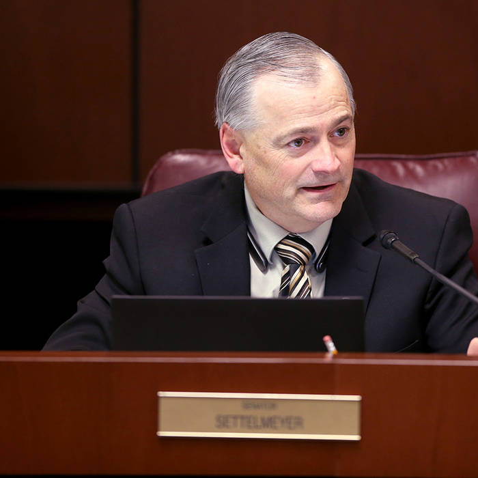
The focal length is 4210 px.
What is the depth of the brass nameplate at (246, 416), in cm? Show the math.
Edges: (158, 413), (361, 417)
Real size ≈ 24.7 cm
Size in the image = √((361 - 158)² + (417 - 413)²) = 203 px
Distance from the camera = focal length · real size / size in the image = 4210 · 24.7 / 203 = 512.3 cm
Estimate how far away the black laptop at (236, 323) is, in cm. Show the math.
Edges: (111, 323), (365, 323)
Real size ≈ 31.4 cm
Size in the image = 365 - 111 = 254 px
Distance from the camera = focal length · real size / size in the image = 4210 · 31.4 / 254 = 520.4 cm
